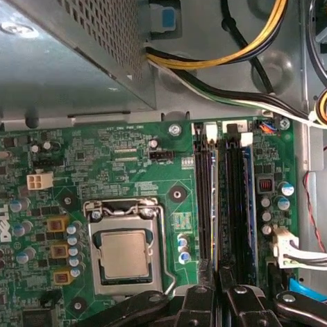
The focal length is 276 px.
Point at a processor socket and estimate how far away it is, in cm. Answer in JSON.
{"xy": [123, 254], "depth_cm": 18.4}
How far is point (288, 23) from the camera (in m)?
0.19
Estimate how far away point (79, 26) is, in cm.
7.1
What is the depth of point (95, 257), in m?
0.18
